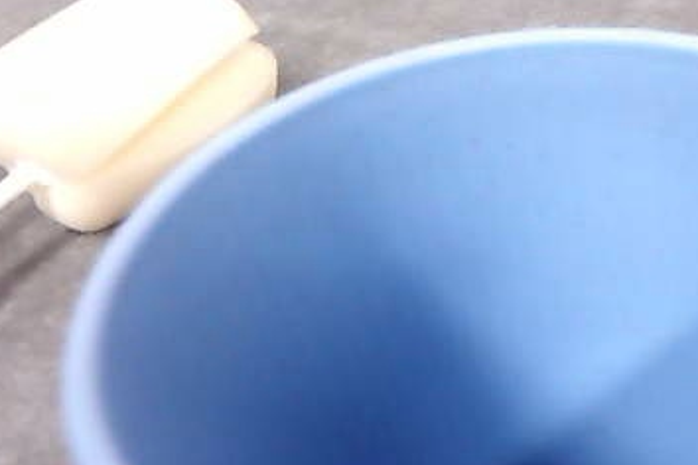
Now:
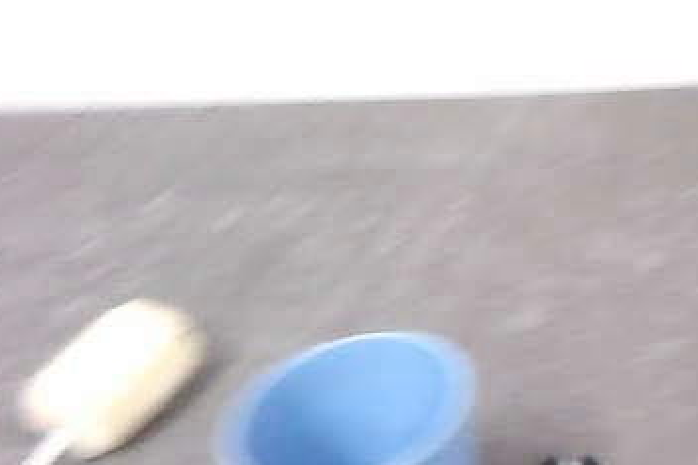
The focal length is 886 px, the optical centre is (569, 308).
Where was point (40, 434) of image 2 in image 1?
[2, 169]
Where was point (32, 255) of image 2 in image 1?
out of view
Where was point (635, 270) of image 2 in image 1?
out of view
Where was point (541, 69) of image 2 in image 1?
out of view
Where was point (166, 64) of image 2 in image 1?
out of view
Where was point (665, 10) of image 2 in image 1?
out of view
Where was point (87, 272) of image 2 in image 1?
out of view
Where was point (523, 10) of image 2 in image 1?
out of view
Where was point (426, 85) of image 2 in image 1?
out of view
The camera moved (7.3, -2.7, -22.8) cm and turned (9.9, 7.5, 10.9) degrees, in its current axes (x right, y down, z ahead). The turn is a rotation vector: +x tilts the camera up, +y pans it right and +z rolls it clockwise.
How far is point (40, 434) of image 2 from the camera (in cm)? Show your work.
In image 1: (2, 169)
Lens distortion: small
Without the rotation = (2, 169) rotated by (-9.9, -7.5, -10.9) degrees = (-179, 448)
Parallax in x = -179 - 40 = -219 px
Pixels from centre = -179 - 569 = -748 px
Depth = (focal length · move right - pixels from centre · move ahead) / parallax = (886 · 7.3 - (-748) · (-22.8)) / (-219) = (6467.8 - 17054.4) / (-219) = -10586.6 / (-219) = 48.3 cm
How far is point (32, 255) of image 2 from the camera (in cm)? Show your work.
In image 1: out of view, so can't triangulate
Estimated depth ≈ 65.0 cm
